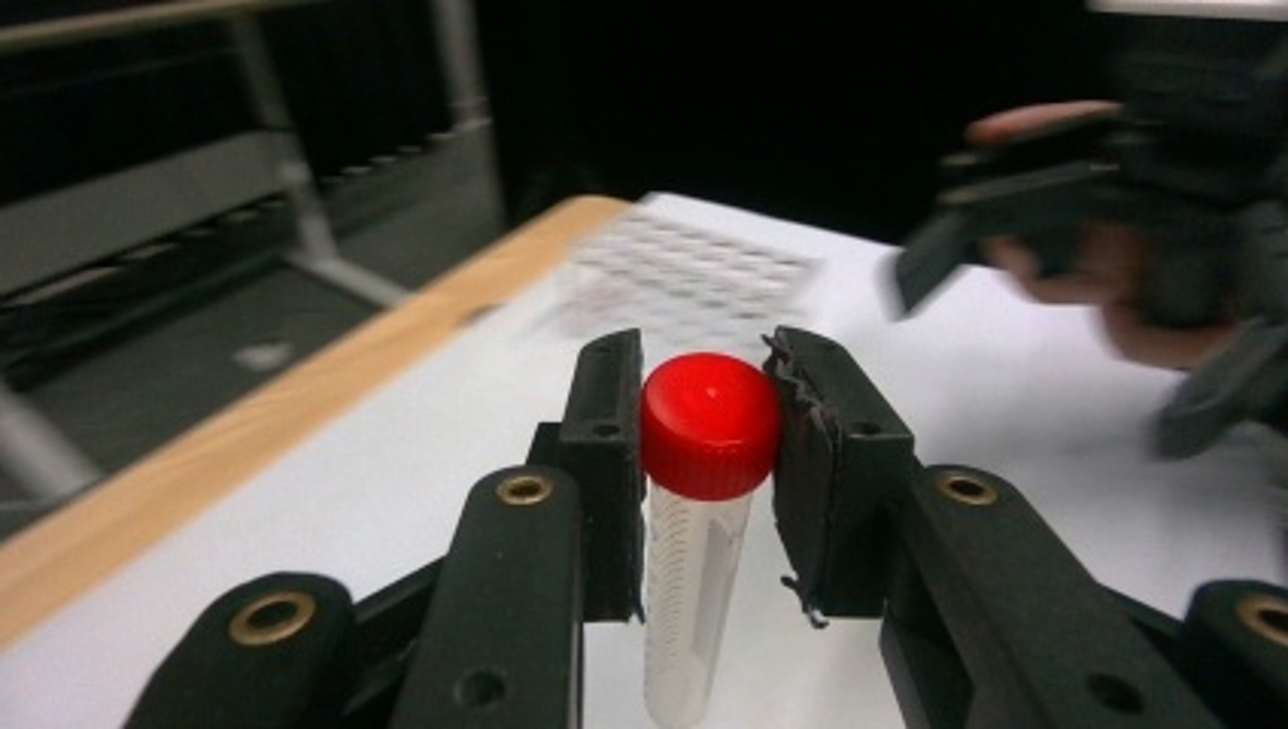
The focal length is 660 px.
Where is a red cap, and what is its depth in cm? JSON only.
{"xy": [709, 429], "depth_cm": 9.1}
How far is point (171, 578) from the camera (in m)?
0.331
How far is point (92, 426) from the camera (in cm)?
133.3
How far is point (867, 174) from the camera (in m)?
1.088
